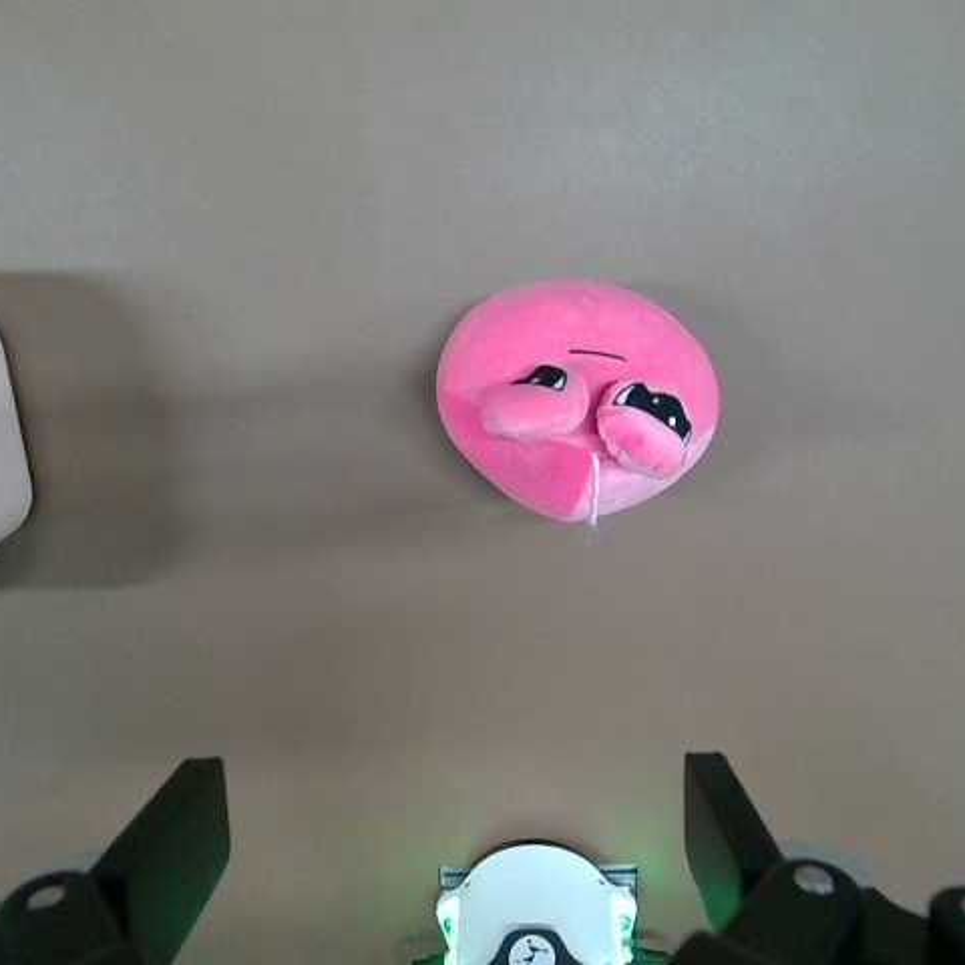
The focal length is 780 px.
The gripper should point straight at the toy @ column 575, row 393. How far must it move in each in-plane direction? 5.0cm to the right, 7.9cm up
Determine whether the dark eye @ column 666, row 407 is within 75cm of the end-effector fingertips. yes
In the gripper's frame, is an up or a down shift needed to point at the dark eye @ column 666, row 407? up
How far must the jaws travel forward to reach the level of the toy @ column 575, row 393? roughly 26.8cm
